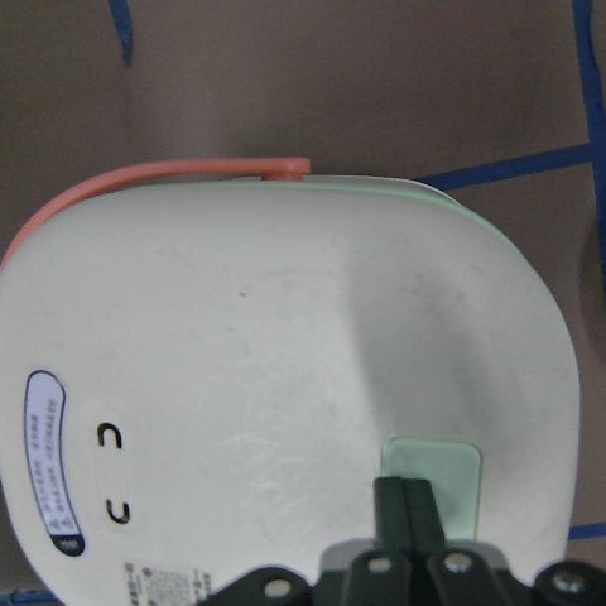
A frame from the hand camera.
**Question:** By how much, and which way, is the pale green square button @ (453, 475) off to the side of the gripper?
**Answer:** Right by 14 mm.

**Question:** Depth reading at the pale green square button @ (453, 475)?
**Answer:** 163 mm.

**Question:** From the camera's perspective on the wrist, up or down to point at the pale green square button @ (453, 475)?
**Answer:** Up.

